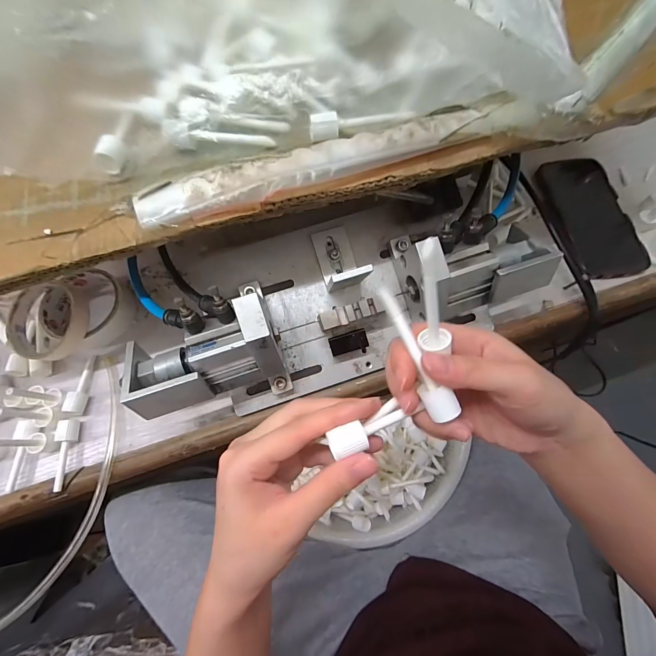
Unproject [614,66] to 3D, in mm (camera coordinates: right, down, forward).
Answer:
(225, -205, 250)

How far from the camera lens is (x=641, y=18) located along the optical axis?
256 mm

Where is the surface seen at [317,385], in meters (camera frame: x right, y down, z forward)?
(-0.010, 0.058, 0.320)

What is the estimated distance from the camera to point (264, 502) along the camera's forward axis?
0.17m

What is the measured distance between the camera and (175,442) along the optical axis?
31.3cm

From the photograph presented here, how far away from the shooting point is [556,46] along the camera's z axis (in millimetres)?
199

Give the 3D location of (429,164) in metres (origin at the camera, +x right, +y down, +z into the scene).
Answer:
(0.077, -0.126, 0.244)

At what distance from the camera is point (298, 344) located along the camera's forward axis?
320 mm

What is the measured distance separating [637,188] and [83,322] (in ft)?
2.23

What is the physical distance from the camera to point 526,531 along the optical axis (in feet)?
1.32

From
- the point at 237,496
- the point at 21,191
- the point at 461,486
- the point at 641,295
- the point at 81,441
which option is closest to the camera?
the point at 237,496

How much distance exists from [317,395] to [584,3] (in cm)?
44.1

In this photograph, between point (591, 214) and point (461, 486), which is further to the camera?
point (461, 486)

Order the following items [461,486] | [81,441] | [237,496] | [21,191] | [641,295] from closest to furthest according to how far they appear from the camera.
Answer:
[237,496]
[21,191]
[81,441]
[641,295]
[461,486]

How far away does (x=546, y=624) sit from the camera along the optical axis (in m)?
0.32

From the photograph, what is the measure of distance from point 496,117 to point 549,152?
24.4 centimetres

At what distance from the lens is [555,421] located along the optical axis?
18.3 centimetres

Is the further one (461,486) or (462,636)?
(461,486)

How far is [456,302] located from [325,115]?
0.18 m

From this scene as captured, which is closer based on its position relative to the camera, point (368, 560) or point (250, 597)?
point (250, 597)

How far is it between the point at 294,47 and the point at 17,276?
27.2 centimetres

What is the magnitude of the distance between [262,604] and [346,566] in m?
0.22

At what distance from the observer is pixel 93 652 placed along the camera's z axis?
46.1 cm
